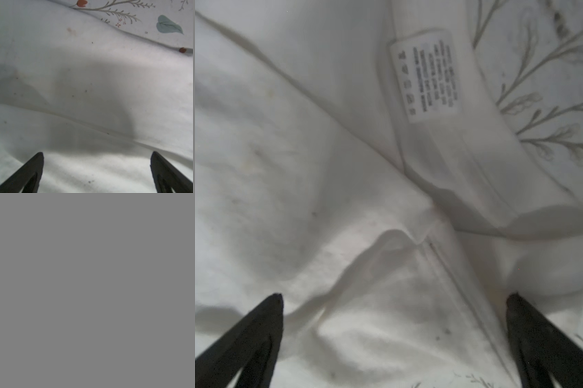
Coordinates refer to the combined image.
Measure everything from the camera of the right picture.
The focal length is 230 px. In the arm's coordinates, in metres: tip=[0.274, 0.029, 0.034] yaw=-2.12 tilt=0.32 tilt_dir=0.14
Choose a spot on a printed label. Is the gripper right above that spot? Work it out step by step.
Printed label: at (421, 74)
Where the gripper would land: (397, 291)
Gap right in the picture ~ 0.008 m
Gap up in the picture ~ 0.087 m
Picture right, in the arm's axes = (cos(yaw), sin(yaw)) = (cos(-2.12), sin(-2.12)) = (-0.522, -0.853)
Picture up, in the arm's axes = (-sin(yaw), cos(yaw)) = (0.853, -0.522)
Move = gap right * picture right + gap up * picture up = 0.008 * (-0.522, -0.853) + 0.087 * (0.853, -0.522) = (0.070, -0.052) m
New position = tip + move = (0.274, 0.029) + (0.070, -0.052) = (0.344, -0.023) m
Distance to move = sqrt(0.070**2 + (-0.052)**2) = 0.087 m
Lined up (within 0.02 m)? 0.087 >= 0.02, so no
